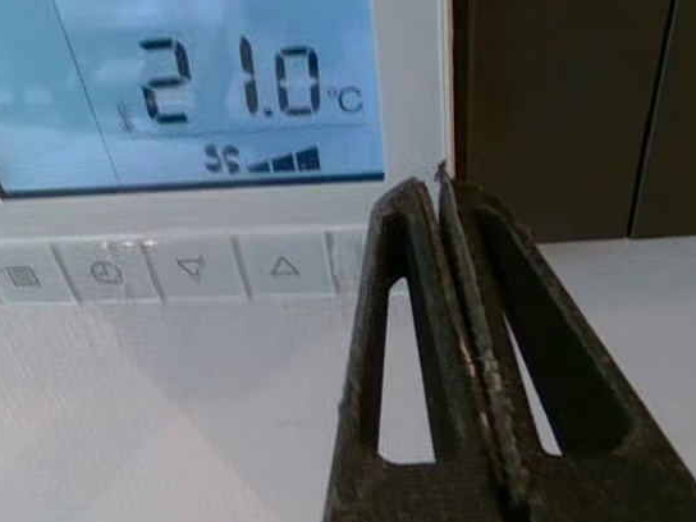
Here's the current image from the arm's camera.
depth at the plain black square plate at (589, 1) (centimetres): 11
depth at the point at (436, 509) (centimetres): 8
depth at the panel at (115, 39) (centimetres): 12
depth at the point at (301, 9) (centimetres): 11
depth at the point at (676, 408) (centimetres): 19
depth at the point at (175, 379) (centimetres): 19
